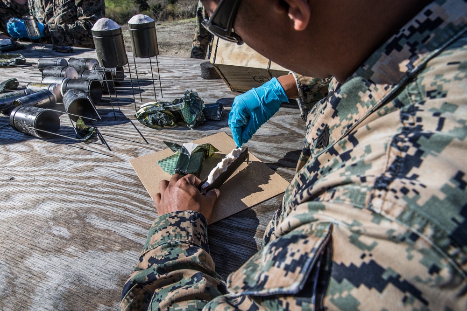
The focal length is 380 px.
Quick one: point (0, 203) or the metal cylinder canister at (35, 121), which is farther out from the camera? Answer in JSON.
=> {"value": "metal cylinder canister at (35, 121)"}
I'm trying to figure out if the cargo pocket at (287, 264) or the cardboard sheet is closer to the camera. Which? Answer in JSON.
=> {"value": "cargo pocket"}
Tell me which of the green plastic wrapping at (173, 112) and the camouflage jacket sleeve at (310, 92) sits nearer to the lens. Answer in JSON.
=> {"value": "camouflage jacket sleeve"}
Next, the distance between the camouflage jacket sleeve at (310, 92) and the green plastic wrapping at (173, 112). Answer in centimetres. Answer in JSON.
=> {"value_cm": 37.4}
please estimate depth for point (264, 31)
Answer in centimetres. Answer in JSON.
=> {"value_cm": 48.6}
